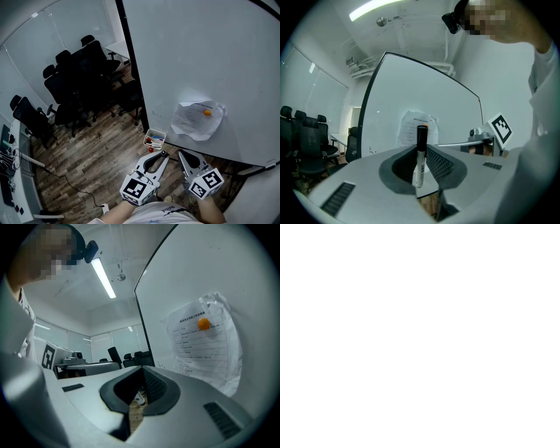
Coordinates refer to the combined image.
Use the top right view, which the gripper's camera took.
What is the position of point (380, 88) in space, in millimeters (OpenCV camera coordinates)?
(-181, -110, 266)

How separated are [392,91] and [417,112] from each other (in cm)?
15.5

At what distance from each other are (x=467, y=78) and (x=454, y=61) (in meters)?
1.031

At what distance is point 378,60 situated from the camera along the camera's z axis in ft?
5.347

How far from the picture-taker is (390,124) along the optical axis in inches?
10.20

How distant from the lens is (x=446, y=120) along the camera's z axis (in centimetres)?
38.8

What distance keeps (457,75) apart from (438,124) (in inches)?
84.86

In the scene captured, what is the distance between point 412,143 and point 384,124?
0.480 ft

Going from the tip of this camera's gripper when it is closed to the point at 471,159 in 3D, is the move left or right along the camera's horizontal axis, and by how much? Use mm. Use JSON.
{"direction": "right", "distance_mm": 43}

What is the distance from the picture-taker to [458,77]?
1.724m

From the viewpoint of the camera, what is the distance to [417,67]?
0.376 m

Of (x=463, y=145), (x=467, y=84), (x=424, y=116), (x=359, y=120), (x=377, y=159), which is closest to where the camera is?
(x=377, y=159)

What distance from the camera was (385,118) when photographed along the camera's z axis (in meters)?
0.256

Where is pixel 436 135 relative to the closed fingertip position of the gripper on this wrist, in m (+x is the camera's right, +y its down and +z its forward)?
(0.077, 0.067, 0.213)

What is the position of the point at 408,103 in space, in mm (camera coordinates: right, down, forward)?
(-55, -41, 310)

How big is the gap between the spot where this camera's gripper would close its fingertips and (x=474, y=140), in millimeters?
131

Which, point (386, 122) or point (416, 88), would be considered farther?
point (416, 88)

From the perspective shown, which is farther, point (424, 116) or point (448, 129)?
point (448, 129)

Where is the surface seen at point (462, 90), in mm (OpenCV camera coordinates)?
(408, -215, 556)

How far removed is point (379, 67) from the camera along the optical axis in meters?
0.276

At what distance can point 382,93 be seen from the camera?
267 millimetres

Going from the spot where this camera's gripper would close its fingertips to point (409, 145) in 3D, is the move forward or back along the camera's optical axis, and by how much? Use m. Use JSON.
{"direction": "forward", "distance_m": 0.163}

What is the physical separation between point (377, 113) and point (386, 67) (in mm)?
256

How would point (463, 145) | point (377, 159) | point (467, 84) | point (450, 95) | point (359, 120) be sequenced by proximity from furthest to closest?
point (467, 84), point (450, 95), point (359, 120), point (463, 145), point (377, 159)

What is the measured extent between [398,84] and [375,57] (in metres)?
2.449

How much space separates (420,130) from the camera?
3.98 inches

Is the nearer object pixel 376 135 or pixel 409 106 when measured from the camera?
pixel 376 135
